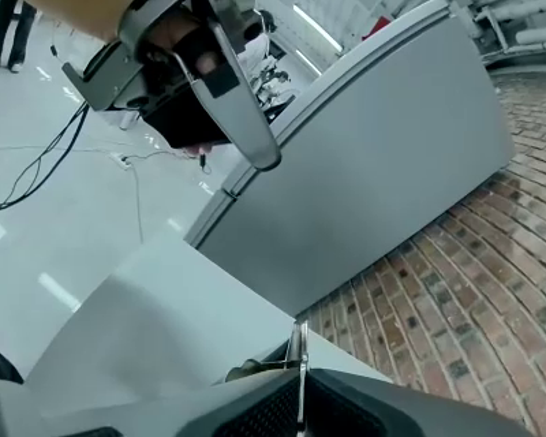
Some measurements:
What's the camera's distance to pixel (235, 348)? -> Roughly 8.4 in
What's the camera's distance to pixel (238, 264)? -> Roughly 28.6 in
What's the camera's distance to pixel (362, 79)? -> Roughly 17.9 in
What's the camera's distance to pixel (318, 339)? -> Roughly 12.5 in
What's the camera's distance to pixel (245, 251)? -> Roughly 27.7 in
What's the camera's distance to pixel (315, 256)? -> Roughly 26.7 in
